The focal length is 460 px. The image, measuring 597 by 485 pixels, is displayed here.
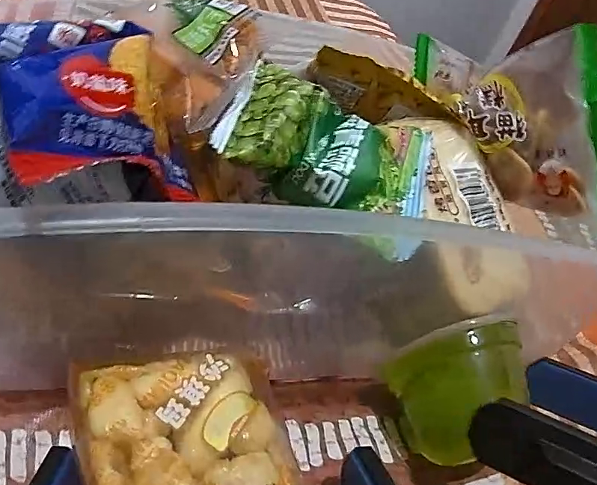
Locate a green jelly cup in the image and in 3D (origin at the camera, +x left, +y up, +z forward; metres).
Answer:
(453, 392), at (-0.048, -0.042, 0.127)

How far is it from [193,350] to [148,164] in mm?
48

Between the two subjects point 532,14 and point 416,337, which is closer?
point 416,337

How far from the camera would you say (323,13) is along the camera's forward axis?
568 millimetres

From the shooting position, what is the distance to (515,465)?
10.0 cm

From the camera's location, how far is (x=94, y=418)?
87mm

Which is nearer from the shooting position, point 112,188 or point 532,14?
point 112,188

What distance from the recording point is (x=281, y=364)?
13.4cm

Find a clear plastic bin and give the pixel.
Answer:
(139, 280)

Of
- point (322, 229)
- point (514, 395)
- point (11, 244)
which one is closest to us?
point (11, 244)

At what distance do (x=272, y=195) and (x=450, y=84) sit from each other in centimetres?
11.5

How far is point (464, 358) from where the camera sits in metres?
0.129

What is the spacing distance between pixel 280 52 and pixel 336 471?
7.34 inches

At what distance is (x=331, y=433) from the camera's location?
0.135m

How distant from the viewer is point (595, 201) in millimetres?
157

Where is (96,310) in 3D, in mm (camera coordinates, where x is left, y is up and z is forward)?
(44, -14, 92)

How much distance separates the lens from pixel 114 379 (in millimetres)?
95

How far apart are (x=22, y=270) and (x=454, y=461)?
0.130 m

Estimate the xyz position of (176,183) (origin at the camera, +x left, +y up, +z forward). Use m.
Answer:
(0.028, 0.014, 0.104)
